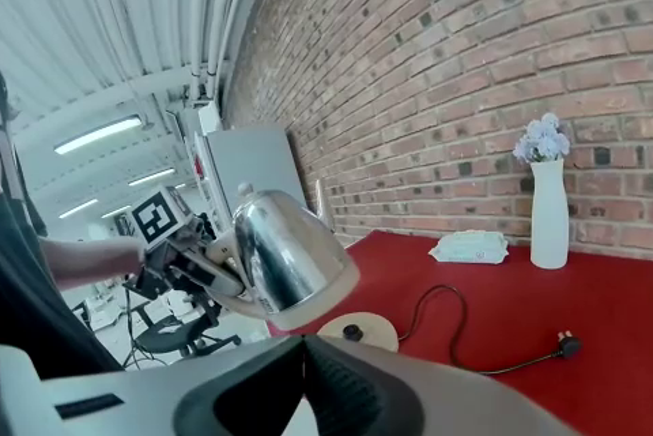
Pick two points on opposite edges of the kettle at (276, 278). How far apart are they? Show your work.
Actual span: about 17.1 cm
Endpoints: (256, 317), (310, 213)
Span in pixels = sqrt((310 - 256)^2 + (317 - 213)^2) = 117 px
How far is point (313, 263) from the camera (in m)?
0.248
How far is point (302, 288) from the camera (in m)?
0.241
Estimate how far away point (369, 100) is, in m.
0.717
